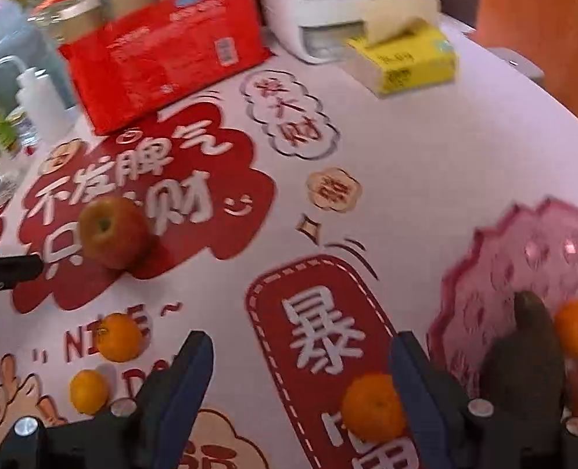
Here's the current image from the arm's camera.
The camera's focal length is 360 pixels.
The vector from the surface at [79, 311] to the surface at [238, 301] has a length of 158 mm.
The distance from the camera to the surface at [301, 443] is 209 mm.
Seen from the camera, the surface at [238, 301] lies at a depth of 278 mm.
Depth comparison of the surface at [513, 386] and the surface at [334, 336]: the farther is the surface at [334, 336].
Measured in 3D, the distance from the surface at [301, 443] to the surface at [513, 386] is 140 mm.
